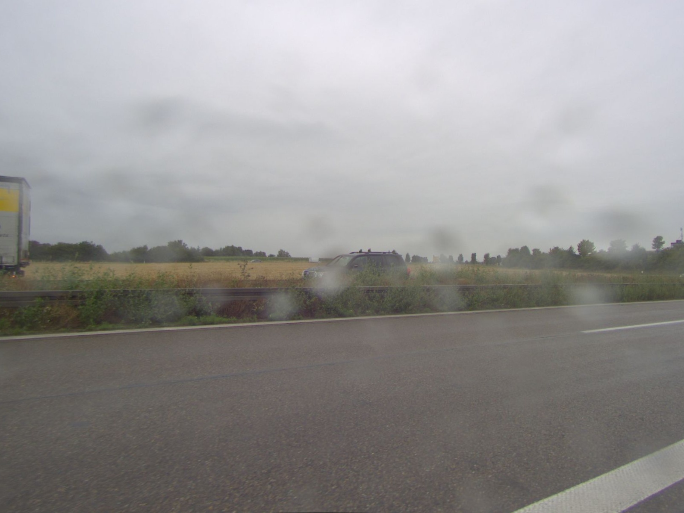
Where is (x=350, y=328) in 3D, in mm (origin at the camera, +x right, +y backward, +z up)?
(173, -8700, -1436)

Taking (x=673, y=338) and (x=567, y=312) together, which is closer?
(x=673, y=338)

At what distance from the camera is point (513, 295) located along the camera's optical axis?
15.0 m

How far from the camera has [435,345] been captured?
7.41 m

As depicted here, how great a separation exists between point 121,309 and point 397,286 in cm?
753

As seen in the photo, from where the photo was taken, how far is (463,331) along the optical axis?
890 cm

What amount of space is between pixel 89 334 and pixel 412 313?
7659mm

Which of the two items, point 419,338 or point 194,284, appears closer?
point 419,338

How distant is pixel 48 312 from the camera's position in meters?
7.91

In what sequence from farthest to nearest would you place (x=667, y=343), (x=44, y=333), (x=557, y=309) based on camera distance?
(x=557, y=309), (x=667, y=343), (x=44, y=333)

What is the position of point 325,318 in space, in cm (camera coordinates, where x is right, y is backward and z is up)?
(-44, -1077, -154)

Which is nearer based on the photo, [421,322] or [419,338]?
[419,338]

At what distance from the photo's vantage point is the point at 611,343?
26.6ft

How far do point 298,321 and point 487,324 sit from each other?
14.4 ft

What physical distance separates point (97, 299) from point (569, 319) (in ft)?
37.4

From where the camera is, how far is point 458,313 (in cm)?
1177

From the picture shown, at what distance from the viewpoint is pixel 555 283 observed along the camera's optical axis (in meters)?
16.9

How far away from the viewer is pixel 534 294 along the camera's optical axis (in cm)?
1585

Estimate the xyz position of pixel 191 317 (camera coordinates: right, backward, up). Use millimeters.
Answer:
(-3323, -9157, -1302)

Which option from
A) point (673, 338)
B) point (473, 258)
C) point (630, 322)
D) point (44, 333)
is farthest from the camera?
point (473, 258)

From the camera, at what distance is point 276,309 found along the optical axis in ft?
33.6

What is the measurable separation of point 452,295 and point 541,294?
4574mm

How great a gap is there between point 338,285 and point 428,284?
11.0 ft
